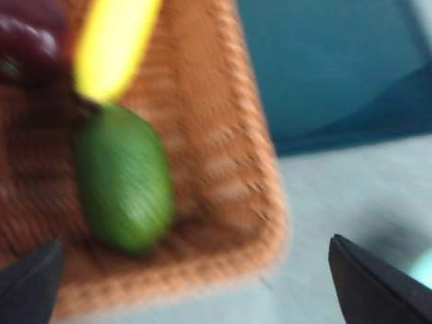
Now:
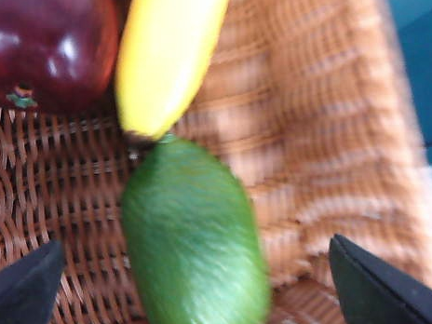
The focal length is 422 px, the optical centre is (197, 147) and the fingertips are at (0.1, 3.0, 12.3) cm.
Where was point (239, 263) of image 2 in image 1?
[155, 183]
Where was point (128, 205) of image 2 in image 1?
[79, 143]
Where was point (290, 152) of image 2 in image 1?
[189, 134]
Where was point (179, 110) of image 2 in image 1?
[117, 88]
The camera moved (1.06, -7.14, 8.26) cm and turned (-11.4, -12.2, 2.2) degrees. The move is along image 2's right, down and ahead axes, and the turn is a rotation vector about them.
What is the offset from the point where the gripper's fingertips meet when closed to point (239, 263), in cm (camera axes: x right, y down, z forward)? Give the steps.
Same point in image 1: (155, 183)
Lens distortion: small
Corrected for the turn = (155, 183) rotated by (11.4, 12.2, -2.2) degrees = (245, 98)
Parallax in y = 98 - 263 = -165 px
Pixels from centre = 98 - 147 = -49 px
Depth = (focal length * move down - pixels from centre * move ahead) / parallax = (422 * (-7.14) - (-49) * 8.26) / (-165) = (-3013.08 - (-404.74)) / (-165) = -2608.34 / (-165) = 15.8 cm
Right of the camera = (x - centre x) * depth / focal length = (239 - 197) * 15.8 / 422 = 1.6 cm
Down from the camera = (y - centre y) * depth / focal length = (263 - 147) * 15.8 / 422 = 4.3 cm
Offset = (right, down, depth) - fingertips = (1.6, 4.3, 15.8) - (0.1, 3.0, 12.3) = (1.5, 1.3, 3.5) cm
Between the fingers? no
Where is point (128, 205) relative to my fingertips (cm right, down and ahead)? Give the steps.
Same point in image 1: (79, 143)
Lens distortion: small
Corrected for the turn = (79, 143) rotated by (11.4, 12.2, -2.2) degrees = (169, 62)
Parallax in y = 62 - 205 = -143 px
Pixels from centre = 62 - 147 = -85 px
Depth = (focal length * move down - pixels from centre * move ahead) / parallax = (422 * (-7.14) - (-85) * 8.26) / (-143) = (-3013.08 - (-702.1)) / (-143) = -2310.98 / (-143) = 16.2 cm
Right of the camera = (x - centre x) * depth / focal length = (128 - 197) * 16.2 / 422 = -2.6 cm
Down from the camera = (y - centre y) * depth / focal length = (205 - 147) * 16.2 / 422 = 2.2 cm
Offset = (right, down, depth) - fingertips = (-2.6, 2.2, 16.2) - (0.1, 3.0, 12.3) = (-2.7, -0.8, 3.9) cm
Between the fingers? no
